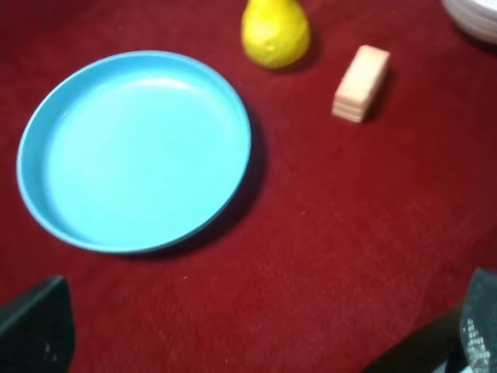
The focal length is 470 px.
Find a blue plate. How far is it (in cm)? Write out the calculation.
Position in the image: (132, 148)
Endpoints: (18, 152), (250, 152)
Size in pixels = 250 - 18 = 232 px
Physical size ~ 21.1 cm
Distance from the camera = focal length * physical size / size in pixels = 470 * 21.1 / 232 = 42.7 cm
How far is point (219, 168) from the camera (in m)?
0.440
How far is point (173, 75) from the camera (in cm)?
48.5
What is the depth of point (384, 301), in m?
0.383
